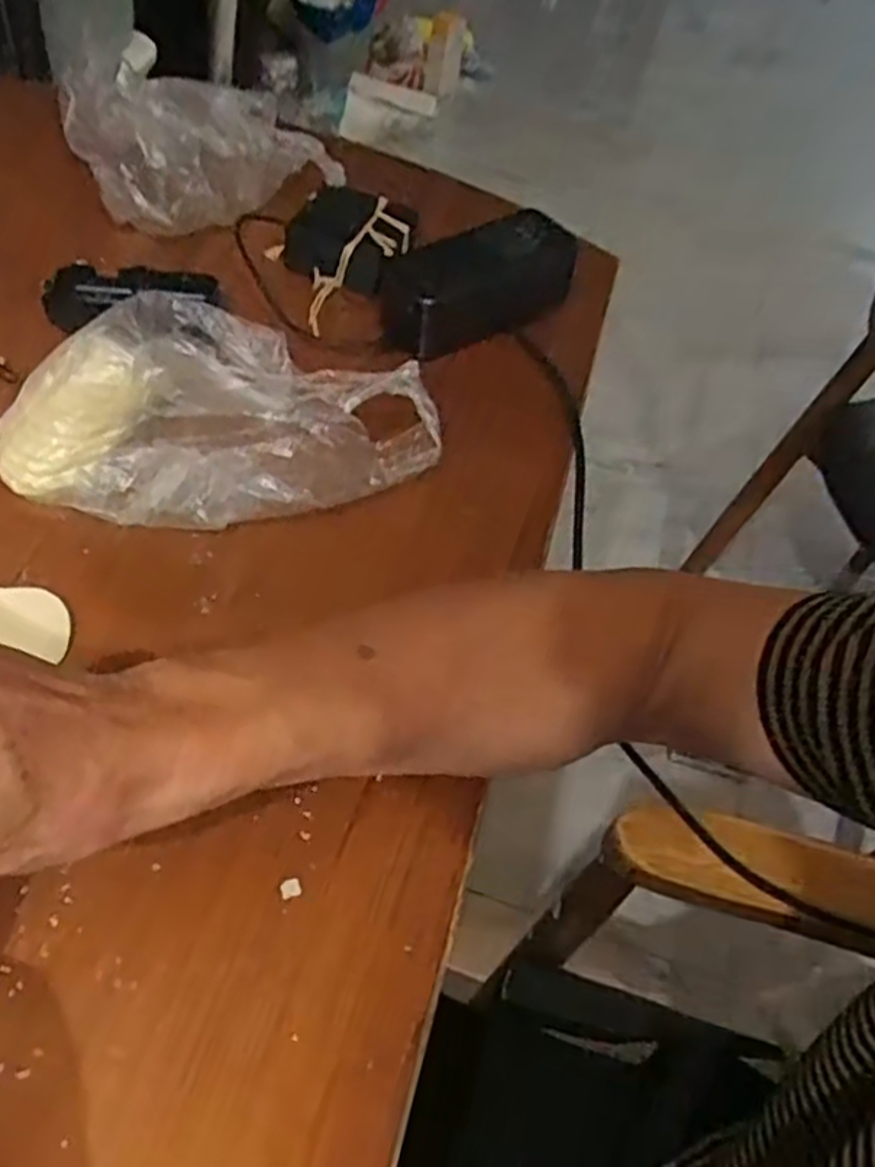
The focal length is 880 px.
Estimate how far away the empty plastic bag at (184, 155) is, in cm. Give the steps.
Edge pixels: (70, 150), (342, 166)
True span ≈ 18.8 cm
Apparent span = √((342 - 70)² + (166 - 150)²) = 272 px
Distance = focal length × true span / apparent span = 880 × 18.8 / 272 = 60.8 cm
